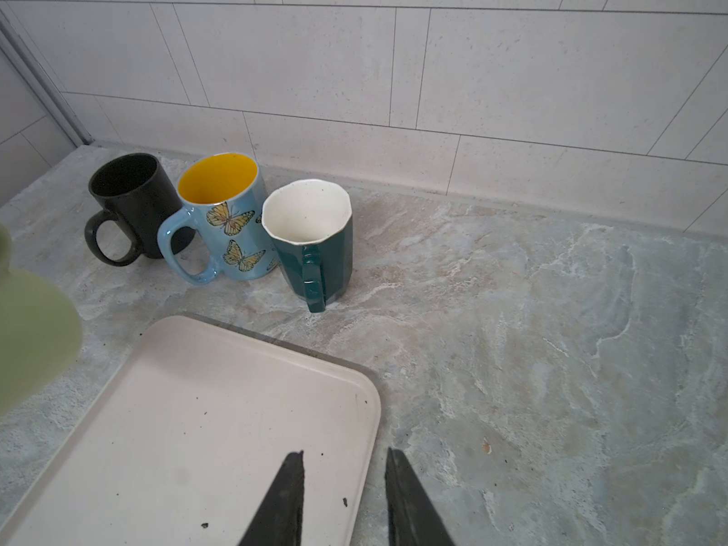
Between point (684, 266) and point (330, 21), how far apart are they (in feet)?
1.630

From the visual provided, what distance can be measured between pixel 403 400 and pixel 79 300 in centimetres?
41.2

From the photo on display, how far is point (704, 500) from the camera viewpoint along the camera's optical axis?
24.7cm

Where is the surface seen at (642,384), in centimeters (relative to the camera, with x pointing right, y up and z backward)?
(26.3, -10.0, -30.2)

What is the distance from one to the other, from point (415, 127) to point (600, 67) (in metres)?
0.199

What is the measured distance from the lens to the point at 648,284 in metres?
0.372

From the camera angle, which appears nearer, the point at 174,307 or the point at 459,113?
the point at 174,307

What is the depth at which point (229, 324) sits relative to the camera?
341 millimetres

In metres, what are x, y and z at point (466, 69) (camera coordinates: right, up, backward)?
(0.118, 0.219, -0.382)

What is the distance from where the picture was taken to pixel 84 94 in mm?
547

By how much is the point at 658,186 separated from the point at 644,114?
9.8cm

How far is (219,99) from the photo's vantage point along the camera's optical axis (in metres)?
0.488

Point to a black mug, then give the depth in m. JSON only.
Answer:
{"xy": [130, 198], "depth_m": 0.333}

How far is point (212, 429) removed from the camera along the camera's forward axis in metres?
0.271

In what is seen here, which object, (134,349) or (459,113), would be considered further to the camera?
(459,113)

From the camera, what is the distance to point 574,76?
363 millimetres

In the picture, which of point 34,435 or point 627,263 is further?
point 627,263

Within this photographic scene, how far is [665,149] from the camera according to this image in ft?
1.271
